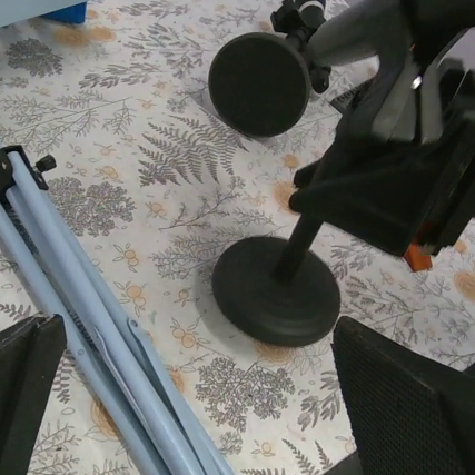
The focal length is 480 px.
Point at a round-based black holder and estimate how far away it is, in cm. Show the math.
Position in the image: (259, 77)
Edge pixels: (222, 48), (296, 122)
Size in pixels = √((296 - 222)² + (122 - 48)²) = 105 px
True size ≈ 11.0 cm
Depth = focal length × true size / size in pixels = 480 × 11.0 / 105 = 50.3 cm
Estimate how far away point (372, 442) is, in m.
0.115
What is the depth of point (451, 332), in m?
0.481
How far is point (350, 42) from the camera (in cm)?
25.7
